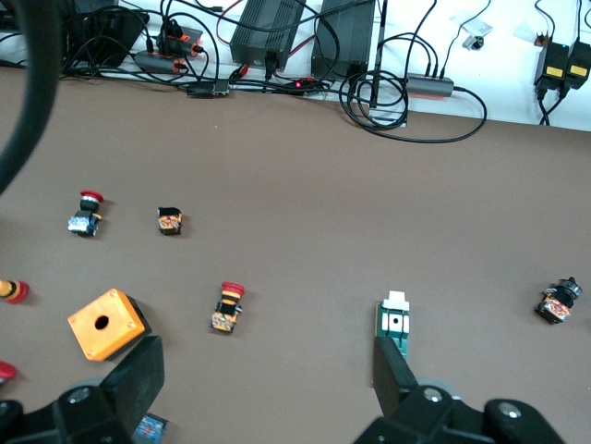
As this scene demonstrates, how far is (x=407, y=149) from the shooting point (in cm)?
70.9

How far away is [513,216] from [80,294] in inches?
30.49

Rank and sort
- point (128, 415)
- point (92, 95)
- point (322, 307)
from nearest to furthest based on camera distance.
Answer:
point (128, 415) < point (322, 307) < point (92, 95)

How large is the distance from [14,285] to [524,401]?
82.6 centimetres

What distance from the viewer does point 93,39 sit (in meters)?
0.775

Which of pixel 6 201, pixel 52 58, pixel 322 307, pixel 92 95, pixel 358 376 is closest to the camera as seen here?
pixel 52 58

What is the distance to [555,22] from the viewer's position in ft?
2.812

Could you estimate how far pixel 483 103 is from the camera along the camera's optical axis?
745mm

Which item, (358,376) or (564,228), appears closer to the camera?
(358,376)

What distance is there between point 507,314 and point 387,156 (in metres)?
0.347

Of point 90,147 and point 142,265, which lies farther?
point 90,147

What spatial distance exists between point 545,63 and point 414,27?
0.298 m

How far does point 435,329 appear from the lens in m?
0.570

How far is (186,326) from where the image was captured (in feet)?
1.899

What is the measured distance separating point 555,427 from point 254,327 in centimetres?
46.3

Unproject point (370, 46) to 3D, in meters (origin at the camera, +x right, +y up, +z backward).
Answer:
(0.168, 0.415, -0.825)

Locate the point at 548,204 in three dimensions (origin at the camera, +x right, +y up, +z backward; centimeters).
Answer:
(46.1, 3.9, -65.4)

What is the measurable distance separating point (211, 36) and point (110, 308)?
63.3 cm

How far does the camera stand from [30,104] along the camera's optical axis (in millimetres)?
108

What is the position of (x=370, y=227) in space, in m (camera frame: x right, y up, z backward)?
(0.131, -0.002, -0.644)

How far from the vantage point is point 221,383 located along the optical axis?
54.5cm

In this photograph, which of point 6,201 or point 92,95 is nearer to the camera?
point 6,201

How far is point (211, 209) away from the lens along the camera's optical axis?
66.4cm
